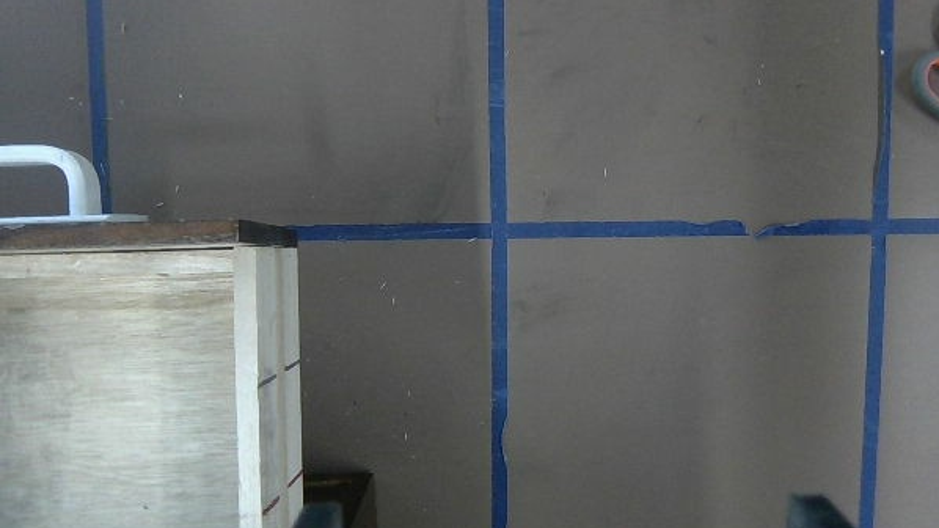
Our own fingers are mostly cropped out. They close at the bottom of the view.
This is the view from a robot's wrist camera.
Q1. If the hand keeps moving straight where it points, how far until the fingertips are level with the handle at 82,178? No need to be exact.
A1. 15 cm

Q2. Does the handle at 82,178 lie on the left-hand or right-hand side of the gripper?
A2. left

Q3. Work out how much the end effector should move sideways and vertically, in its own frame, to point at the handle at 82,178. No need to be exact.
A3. left by 19 cm; up by 7 cm

